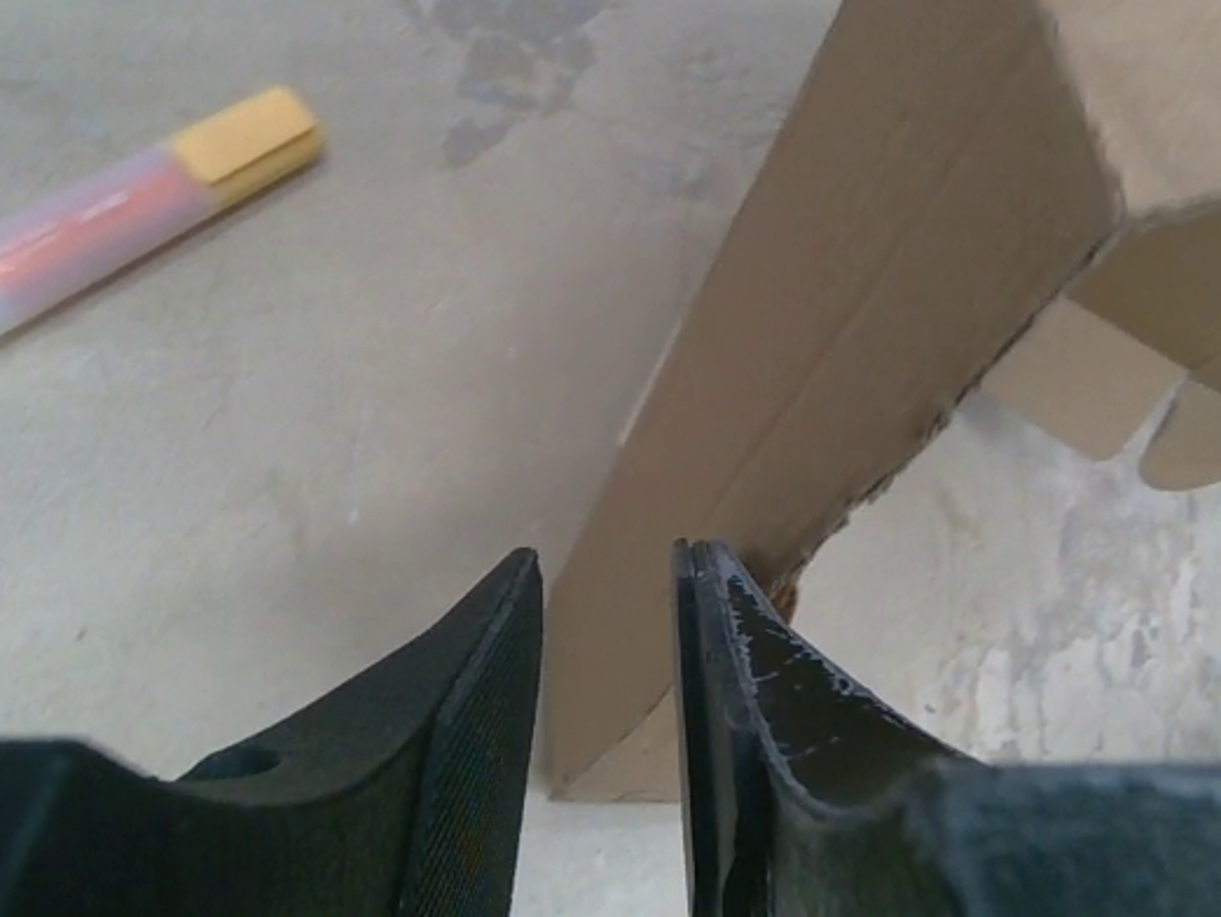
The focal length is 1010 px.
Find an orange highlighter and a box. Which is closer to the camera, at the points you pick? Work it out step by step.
Orange highlighter: pixel (36, 256), depth ≈ 24.1 cm
Box: pixel (1208, 148), depth ≈ 7.4 cm
Comparison: 7.4 < 24.1
Closer: box
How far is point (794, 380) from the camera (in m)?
0.140
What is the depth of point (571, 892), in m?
0.288
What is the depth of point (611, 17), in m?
0.404
